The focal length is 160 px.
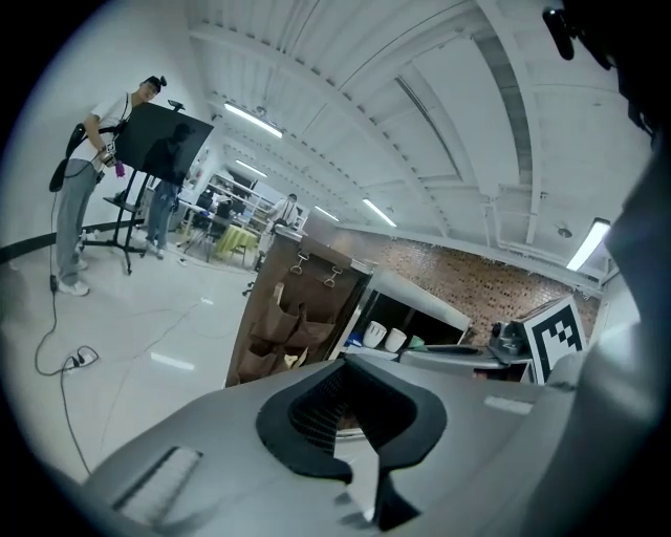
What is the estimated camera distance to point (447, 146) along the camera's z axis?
44.76 inches

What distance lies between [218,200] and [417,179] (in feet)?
13.933

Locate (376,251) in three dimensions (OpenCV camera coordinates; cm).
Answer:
(113.8, -53.5, 444.2)

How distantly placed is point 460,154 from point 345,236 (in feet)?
13.453

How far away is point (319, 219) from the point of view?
479.8cm

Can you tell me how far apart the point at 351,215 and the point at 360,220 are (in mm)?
293

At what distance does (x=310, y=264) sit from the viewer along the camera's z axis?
16.62 inches

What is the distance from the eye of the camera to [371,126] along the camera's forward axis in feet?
5.379

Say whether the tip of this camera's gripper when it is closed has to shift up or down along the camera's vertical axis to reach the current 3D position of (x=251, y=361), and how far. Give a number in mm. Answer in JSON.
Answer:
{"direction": "down", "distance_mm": 237}

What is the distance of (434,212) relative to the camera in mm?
2755

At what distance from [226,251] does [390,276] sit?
309.0cm

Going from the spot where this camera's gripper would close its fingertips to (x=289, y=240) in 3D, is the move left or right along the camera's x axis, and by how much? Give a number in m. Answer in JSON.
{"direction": "left", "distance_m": 0.133}

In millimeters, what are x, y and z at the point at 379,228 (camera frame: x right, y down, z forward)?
(1209, -1210, 4419)

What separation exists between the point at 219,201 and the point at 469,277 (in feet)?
18.452

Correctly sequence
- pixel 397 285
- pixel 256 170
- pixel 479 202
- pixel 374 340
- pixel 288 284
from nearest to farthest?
1. pixel 288 284
2. pixel 397 285
3. pixel 374 340
4. pixel 479 202
5. pixel 256 170

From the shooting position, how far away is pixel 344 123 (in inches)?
70.60

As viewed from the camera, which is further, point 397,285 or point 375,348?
point 375,348

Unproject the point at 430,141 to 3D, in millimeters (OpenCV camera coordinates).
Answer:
(1154, -1600, 1470)

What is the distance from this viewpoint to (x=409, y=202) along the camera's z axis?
3063 millimetres

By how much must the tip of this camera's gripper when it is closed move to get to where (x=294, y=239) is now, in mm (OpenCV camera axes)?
(-119, -131, 285)

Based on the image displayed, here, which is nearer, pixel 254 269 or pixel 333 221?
pixel 254 269

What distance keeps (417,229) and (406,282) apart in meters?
3.802

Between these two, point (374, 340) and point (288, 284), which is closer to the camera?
point (288, 284)

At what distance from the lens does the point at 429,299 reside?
552 millimetres

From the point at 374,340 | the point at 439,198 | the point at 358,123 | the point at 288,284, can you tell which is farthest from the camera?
the point at 439,198

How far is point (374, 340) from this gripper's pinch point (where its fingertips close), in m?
0.552

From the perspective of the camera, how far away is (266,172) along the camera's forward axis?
4002 mm
